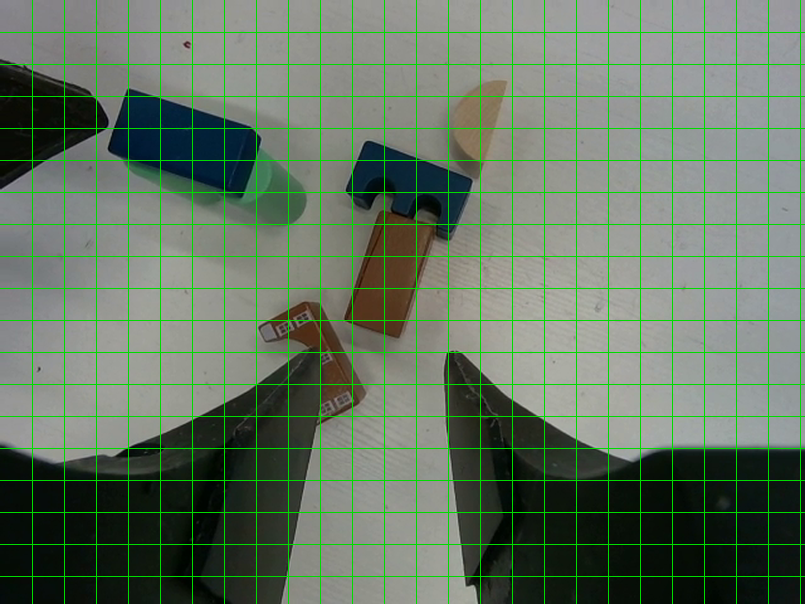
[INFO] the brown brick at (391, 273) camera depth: 0.250 m
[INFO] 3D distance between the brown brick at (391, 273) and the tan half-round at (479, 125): 0.087 m
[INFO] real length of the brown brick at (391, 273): 0.059 m
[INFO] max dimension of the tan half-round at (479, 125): 0.037 m
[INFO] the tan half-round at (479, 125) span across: 0.022 m
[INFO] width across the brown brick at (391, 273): 0.031 m
